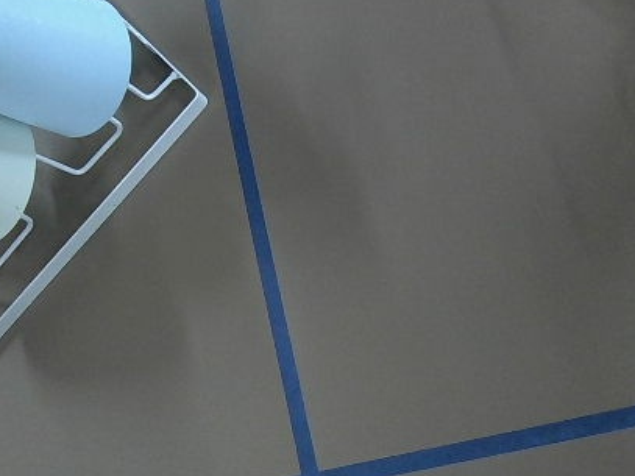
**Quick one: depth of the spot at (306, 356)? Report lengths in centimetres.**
40.9 cm.

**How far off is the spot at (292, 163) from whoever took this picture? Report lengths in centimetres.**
43.4 cm.

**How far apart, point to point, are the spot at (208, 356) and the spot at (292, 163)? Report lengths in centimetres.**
12.5 cm.

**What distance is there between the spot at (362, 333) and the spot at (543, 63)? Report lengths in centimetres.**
17.8 cm.

